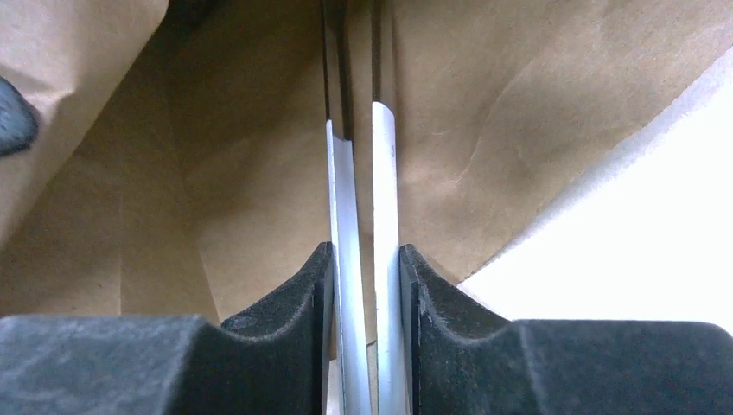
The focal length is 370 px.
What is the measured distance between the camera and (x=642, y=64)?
0.128 metres

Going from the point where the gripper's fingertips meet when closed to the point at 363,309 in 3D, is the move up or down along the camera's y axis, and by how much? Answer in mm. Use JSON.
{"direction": "down", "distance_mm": 20}

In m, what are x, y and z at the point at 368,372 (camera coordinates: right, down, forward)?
(-0.002, 0.057, 0.132)

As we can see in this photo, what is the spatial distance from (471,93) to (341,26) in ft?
0.197

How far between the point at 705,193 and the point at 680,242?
1.8 centimetres

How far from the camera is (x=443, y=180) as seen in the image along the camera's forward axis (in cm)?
14.8

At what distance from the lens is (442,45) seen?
0.487 ft

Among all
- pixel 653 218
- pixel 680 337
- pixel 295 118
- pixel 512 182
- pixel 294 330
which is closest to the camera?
pixel 680 337

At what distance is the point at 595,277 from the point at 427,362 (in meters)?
0.082

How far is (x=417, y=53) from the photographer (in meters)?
0.150

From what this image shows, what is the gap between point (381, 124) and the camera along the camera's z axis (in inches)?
5.56

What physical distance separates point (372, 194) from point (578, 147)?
7.7cm

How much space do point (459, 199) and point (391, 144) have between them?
3.4cm

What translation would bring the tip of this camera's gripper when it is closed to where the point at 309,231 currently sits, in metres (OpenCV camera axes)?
(-0.025, -0.008, 0.006)

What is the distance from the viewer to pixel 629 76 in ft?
0.424

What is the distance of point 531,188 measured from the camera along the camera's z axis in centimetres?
13.8

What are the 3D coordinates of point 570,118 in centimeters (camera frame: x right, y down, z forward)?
(7.2, -3.4, 13.6)

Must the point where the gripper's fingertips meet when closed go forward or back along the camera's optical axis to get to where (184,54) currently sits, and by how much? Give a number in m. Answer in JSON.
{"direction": "forward", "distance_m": 0.025}

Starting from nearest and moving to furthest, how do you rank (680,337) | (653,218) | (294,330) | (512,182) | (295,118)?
(680,337) → (294,330) → (653,218) → (512,182) → (295,118)

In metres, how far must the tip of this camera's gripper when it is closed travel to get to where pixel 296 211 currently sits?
0.036

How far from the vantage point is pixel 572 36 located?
0.449 ft

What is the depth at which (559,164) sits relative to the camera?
0.446 feet

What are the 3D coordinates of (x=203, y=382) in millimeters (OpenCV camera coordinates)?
(-17, 17, 37)

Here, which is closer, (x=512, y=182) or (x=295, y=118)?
(x=512, y=182)

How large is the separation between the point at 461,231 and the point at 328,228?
5.3 cm

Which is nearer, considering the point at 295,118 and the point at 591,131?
the point at 591,131
